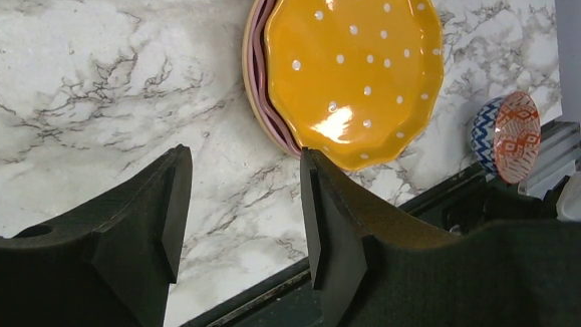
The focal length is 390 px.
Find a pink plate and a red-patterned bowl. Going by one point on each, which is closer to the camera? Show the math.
Pink plate: at (258, 63), depth ≈ 30.6 cm
Red-patterned bowl: at (519, 133), depth ≈ 50.6 cm
Depths: 30.6 < 50.6
Closer to the camera: pink plate
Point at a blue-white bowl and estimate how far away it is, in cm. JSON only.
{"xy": [486, 148], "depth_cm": 48.7}
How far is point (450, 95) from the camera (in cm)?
51.2
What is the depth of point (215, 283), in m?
0.341
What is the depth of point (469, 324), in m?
0.038
